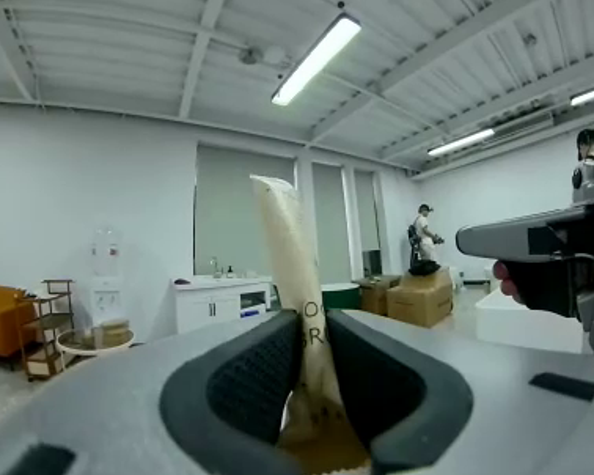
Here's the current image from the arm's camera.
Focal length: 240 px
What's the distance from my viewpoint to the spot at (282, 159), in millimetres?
Roughly 3664 mm from the viewpoint.
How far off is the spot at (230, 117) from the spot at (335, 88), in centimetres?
approx 147.3 cm
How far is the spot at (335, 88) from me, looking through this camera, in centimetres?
Roughly 245.7 cm from the viewpoint.
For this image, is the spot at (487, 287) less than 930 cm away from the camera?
yes
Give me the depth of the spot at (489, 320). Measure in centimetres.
Looks like 142.8 cm.
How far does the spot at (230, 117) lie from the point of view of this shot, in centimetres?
The spot at (230, 117) sits about 290.8 cm away.
